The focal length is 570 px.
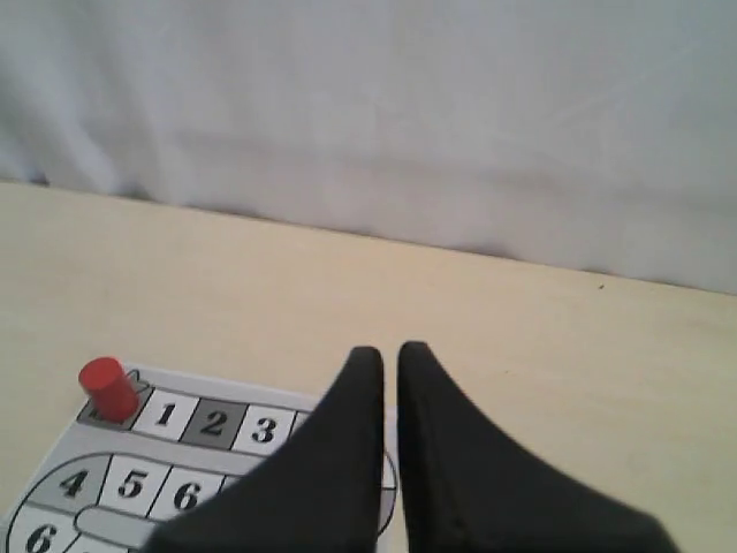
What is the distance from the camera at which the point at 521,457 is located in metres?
0.07

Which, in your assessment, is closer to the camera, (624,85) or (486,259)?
(624,85)

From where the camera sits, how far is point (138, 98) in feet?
2.17

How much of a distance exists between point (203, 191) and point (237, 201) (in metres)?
0.05

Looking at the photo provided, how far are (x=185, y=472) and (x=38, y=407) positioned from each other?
6.42 inches

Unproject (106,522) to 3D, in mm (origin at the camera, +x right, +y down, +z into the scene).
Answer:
(-204, 211, 449)

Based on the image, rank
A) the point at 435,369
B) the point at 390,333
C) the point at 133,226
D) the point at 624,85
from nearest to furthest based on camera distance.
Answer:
1. the point at 435,369
2. the point at 624,85
3. the point at 390,333
4. the point at 133,226

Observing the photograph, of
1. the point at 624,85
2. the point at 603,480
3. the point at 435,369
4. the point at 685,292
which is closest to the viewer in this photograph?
the point at 435,369

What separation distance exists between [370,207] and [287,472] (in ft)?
2.04

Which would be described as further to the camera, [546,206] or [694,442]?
[546,206]

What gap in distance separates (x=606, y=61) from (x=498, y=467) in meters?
0.52

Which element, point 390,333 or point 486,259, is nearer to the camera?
point 390,333

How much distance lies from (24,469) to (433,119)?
1.604 ft

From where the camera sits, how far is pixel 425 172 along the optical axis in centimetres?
63.1

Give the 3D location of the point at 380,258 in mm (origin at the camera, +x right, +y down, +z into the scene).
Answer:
(16, 7, 678)

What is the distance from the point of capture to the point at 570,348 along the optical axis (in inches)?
22.69

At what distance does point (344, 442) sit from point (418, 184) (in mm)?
580

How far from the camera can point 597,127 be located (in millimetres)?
548

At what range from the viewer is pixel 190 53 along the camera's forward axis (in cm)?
60.3

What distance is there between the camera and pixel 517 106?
553 millimetres

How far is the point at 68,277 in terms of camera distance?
0.66 metres

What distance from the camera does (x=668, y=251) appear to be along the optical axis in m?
0.62

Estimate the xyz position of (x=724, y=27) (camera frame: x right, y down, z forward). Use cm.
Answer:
(29.0, -18.3, 46.4)
